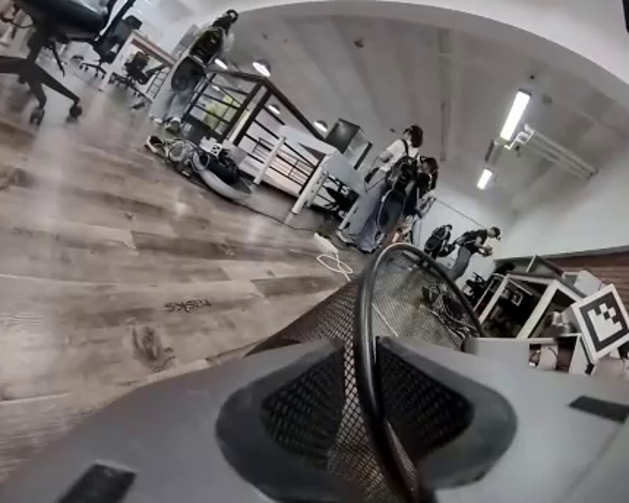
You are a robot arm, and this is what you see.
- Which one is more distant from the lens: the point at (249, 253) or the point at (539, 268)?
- The farther one is the point at (539, 268).
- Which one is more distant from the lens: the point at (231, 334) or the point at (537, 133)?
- The farther one is the point at (537, 133).
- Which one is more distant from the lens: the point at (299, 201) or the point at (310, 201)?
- The farther one is the point at (310, 201).
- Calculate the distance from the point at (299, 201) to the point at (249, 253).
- The distance is about 1.41 m.
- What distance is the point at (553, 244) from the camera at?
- It's roughly 2.19 m from the lens.
